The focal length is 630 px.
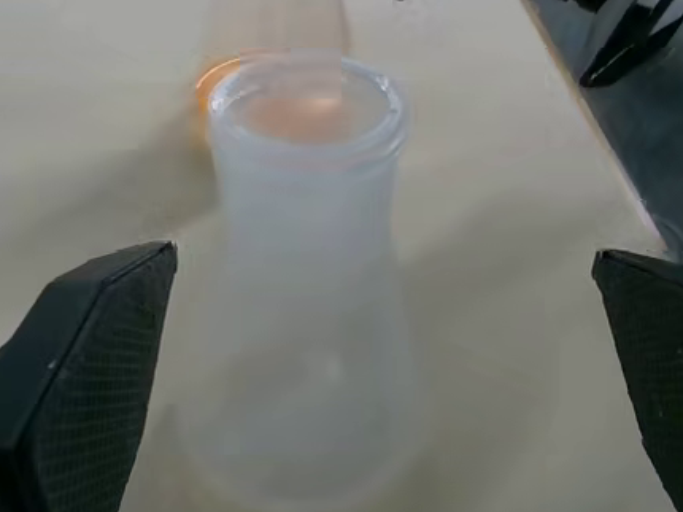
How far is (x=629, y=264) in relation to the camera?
0.091m

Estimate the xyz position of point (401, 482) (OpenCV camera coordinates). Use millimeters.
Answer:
(18, 68, 192)

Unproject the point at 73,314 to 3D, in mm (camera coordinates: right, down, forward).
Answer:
(-29, 6, 69)

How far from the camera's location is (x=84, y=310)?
0.229ft

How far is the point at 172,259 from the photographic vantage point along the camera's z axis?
0.332ft

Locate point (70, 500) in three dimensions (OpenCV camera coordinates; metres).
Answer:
(-0.027, 0.025, 0.064)

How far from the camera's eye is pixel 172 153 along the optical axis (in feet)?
1.075

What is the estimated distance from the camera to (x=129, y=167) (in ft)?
1.046

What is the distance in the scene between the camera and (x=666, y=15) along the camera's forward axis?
0.255m

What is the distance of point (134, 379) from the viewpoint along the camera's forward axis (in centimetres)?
8.0

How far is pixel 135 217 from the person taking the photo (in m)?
0.287

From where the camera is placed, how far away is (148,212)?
289 millimetres
